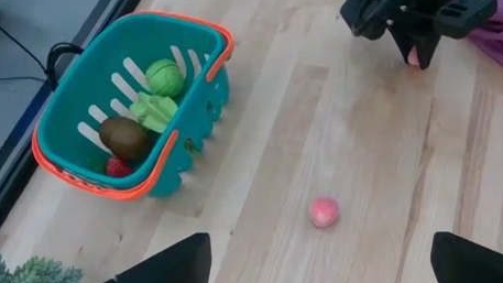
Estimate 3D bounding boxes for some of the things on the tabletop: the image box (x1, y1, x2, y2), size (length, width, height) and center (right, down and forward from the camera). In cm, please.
- teal plastic basket: [33, 12, 233, 199], [22.9, 16.6, 10.1], [-12.2, -3.3, 45.6] cm

